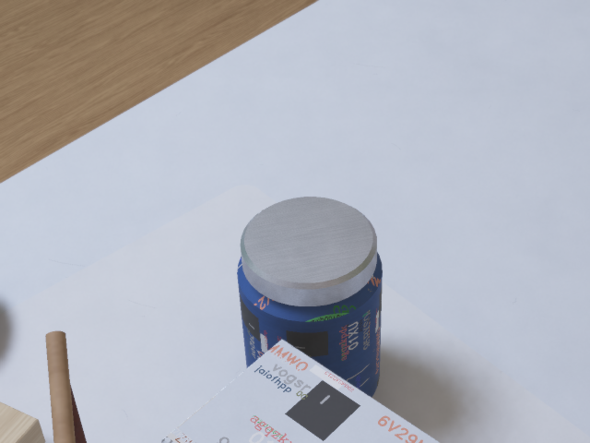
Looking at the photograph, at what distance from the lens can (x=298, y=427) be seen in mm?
431

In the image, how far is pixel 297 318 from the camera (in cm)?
46.8

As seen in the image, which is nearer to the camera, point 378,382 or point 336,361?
point 336,361

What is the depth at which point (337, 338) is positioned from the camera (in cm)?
47.8

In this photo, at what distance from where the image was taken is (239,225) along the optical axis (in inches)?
25.35

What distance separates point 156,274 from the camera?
613 mm

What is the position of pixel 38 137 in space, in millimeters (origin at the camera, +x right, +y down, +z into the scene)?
(-444, -146, 1771)

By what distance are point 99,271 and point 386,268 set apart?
17.3 centimetres

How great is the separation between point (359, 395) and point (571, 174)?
0.294 metres

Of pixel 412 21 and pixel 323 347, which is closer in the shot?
pixel 323 347

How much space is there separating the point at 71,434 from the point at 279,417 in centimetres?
16.5

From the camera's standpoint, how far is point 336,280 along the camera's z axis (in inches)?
18.09

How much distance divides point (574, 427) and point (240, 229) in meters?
0.237

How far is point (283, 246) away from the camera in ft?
1.564

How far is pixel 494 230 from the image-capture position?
63.2 centimetres

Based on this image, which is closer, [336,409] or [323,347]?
[336,409]

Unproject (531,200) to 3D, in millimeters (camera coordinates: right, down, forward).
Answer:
(151, -13, 652)

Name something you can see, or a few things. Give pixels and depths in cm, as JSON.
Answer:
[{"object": "jar", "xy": [313, 286], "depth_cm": 45.8}]
